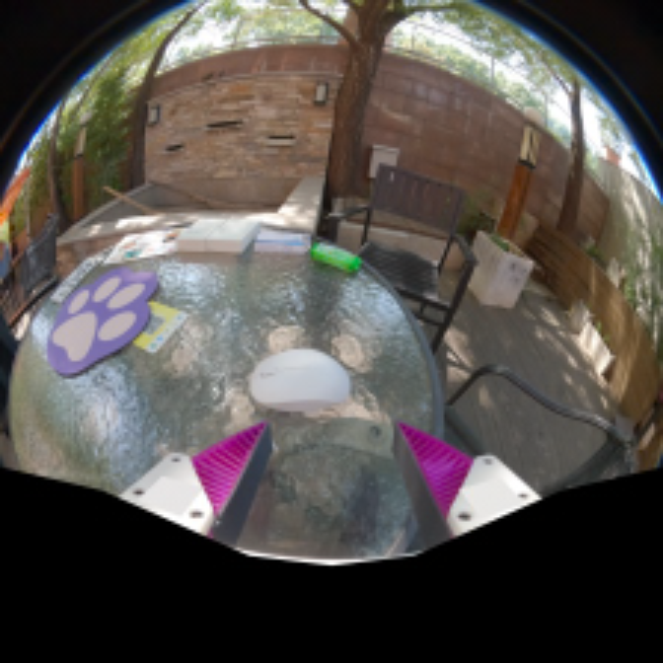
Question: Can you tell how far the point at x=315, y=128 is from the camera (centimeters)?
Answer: About 223.2 centimeters

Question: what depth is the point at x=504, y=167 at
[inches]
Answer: About 95.9 inches

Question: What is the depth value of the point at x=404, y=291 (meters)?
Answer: About 0.982 meters

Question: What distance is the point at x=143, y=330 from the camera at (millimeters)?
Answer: About 281 millimeters

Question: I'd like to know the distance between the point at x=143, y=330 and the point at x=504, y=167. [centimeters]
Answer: About 415.4 centimeters

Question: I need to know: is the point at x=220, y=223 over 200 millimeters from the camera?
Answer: Yes

